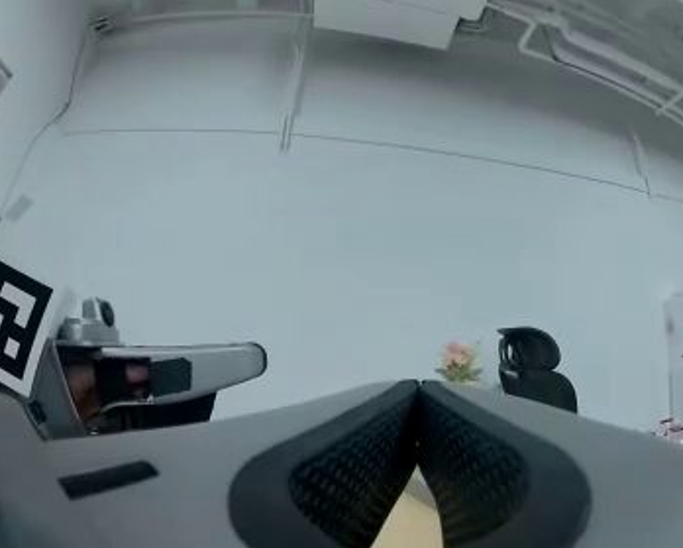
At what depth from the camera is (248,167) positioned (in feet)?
4.898

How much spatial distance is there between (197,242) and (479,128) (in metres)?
1.694

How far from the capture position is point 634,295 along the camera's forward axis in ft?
4.128

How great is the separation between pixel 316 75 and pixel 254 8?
752 millimetres

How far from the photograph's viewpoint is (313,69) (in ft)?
5.428

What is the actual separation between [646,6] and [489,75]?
1.590 metres

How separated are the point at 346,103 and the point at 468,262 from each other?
1151mm

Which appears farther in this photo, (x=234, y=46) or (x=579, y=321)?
(x=234, y=46)

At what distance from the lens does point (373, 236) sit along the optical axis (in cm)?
139.7

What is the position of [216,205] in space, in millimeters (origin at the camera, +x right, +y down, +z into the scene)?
(-622, -322, 1452)

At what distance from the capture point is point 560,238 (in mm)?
1363

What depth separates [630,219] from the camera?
1368mm

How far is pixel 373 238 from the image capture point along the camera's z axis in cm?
139.4

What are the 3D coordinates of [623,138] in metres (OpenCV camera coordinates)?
(2.212, -1.074, 1.512)

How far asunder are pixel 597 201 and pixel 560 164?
0.364m

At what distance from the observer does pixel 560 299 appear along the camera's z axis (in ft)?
4.236

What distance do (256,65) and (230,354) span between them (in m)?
2.012

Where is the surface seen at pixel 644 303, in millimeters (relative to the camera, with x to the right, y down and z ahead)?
(1860, 257, 1242)

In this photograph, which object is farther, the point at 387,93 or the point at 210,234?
the point at 387,93

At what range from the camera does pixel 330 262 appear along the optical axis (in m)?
1.377
